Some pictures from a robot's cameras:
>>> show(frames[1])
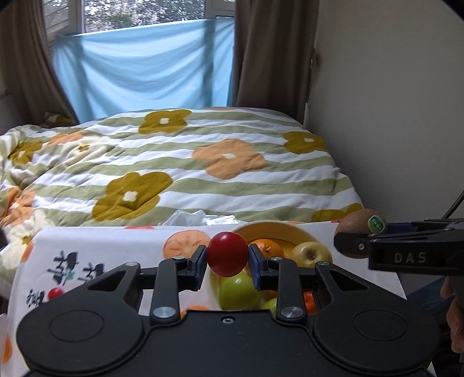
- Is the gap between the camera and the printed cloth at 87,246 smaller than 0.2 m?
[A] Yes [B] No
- B
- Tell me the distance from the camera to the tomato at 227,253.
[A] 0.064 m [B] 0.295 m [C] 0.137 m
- C
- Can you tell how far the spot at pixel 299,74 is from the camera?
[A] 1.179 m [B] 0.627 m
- A
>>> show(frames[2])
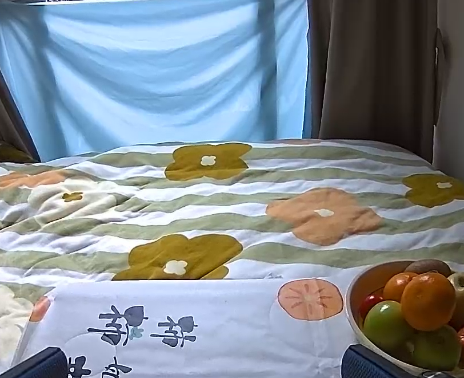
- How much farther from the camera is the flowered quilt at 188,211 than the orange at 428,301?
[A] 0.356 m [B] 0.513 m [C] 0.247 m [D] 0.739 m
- D
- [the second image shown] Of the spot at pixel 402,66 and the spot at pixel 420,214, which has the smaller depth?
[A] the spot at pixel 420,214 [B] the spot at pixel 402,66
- A
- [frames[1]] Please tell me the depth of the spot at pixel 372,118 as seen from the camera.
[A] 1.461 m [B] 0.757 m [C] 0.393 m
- B
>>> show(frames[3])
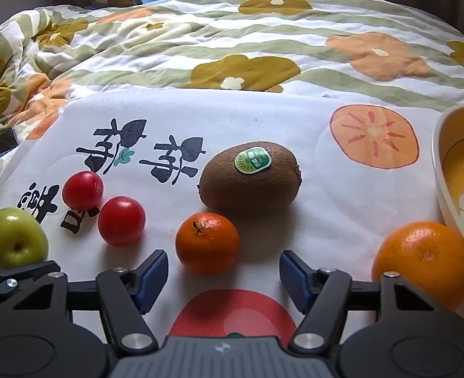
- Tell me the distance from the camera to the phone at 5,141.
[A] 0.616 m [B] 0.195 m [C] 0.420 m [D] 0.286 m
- A
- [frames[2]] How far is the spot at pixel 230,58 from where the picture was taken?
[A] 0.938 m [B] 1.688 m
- B
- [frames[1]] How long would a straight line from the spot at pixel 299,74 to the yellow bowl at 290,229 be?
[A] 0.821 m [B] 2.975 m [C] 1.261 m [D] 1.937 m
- C
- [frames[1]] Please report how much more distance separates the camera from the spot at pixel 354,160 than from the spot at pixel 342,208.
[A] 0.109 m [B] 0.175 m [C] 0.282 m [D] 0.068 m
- C
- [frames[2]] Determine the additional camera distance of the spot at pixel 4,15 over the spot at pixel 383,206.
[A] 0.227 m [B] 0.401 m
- B
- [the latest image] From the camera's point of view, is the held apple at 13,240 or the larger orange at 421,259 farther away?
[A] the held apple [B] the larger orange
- A
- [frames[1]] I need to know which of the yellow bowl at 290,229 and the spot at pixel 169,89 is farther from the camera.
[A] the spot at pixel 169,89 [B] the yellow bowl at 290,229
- A
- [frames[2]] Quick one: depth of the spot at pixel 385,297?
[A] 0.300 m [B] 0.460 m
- B
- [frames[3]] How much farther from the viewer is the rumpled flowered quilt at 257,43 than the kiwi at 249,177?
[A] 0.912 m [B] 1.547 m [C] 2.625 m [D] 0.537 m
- D
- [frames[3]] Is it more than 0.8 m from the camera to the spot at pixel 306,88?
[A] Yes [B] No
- B
